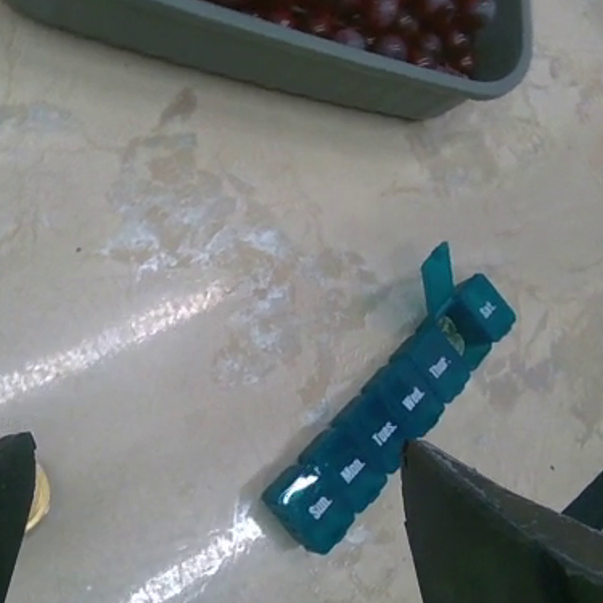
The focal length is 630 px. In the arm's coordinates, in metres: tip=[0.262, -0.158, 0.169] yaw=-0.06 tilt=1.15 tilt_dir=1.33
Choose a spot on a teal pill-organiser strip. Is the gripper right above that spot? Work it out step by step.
Teal pill-organiser strip: at (344, 467)
Going straight down, the gripper lands at: (98, 487)
Gap right in the picture ≈ 0.118 m
Gap up in the picture ≈ 0.012 m
Picture right, in the arm's axes = (cos(yaw), sin(yaw)) = (cos(-0.06), sin(-0.06)) = (0.998, -0.060)
Picture up, in the arm's axes = (-sin(yaw), cos(yaw)) = (0.060, 0.998)
Move = gap right × picture right + gap up × picture up = 0.118 × (0.998, -0.060) + 0.012 × (0.060, 0.998) = (0.118, 0.005) m
Target = tip + move = (0.262, -0.158) + (0.118, 0.005) = (0.380, -0.153) m
Distance to move = √(0.118² + 0.005²) = 0.118 m
Lined up (within 0.02 m)? 0.118 ≥ 0.02, so no
